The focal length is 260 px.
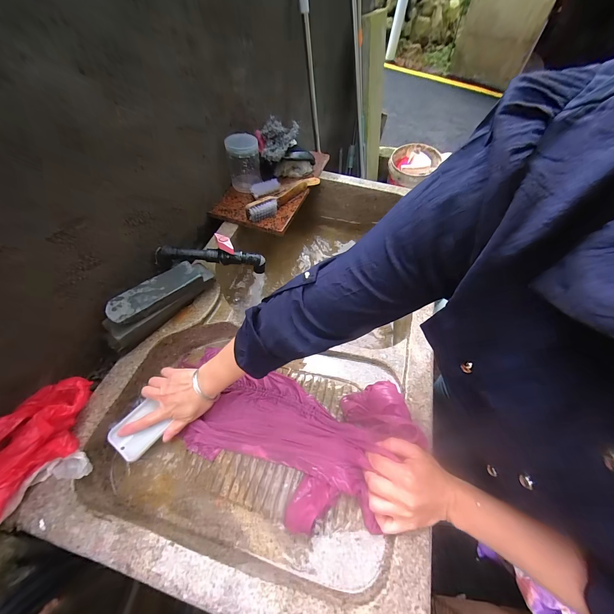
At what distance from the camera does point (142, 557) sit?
31.8cm

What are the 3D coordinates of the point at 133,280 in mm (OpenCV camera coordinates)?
(-327, -49, 500)

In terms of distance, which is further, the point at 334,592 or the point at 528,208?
the point at 334,592

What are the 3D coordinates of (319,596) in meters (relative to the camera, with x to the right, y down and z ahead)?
(0.014, 0.341, 0.312)

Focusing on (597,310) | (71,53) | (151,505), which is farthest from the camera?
(151,505)

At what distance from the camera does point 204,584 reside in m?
0.307

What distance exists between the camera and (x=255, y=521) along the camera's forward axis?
14.96 inches

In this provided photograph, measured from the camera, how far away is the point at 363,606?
1.009ft

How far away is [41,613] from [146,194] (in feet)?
1.927

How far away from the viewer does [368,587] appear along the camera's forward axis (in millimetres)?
323

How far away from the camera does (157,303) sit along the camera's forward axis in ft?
1.505

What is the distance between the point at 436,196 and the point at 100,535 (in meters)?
0.518

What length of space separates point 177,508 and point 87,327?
31.4 centimetres

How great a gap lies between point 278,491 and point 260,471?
0.040 metres

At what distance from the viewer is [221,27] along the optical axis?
0.582 m

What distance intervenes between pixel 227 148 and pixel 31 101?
40.0 cm

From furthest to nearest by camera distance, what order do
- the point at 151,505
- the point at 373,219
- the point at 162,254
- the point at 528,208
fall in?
the point at 373,219 > the point at 162,254 > the point at 151,505 > the point at 528,208

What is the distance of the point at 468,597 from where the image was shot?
2.748 ft

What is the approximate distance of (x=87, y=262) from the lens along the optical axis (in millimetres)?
401

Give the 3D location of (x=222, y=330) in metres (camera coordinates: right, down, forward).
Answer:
(-0.175, 0.049, 0.547)

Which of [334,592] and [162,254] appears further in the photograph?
[162,254]

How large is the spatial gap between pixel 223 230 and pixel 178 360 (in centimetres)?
33.5

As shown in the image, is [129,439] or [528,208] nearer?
[528,208]
